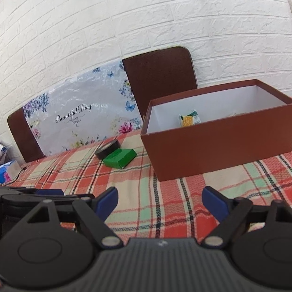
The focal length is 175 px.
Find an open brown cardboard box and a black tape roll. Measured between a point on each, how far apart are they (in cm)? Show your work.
Open brown cardboard box: at (223, 147), depth ≈ 26.4 cm
Black tape roll: at (107, 149), depth ≈ 42.0 cm
Difference in the image plane ≈ 23.3 cm
Depth difference = 42.0 − 26.4 = 15.6 cm
Total distance = √(difference in the image plane² + depth difference²) = √(23.3² + 15.6²) = 28.0 cm
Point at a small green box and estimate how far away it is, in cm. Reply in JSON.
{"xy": [120, 158], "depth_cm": 38.0}
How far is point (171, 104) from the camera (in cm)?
39.8
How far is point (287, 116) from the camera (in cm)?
22.6
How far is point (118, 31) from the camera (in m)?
0.430
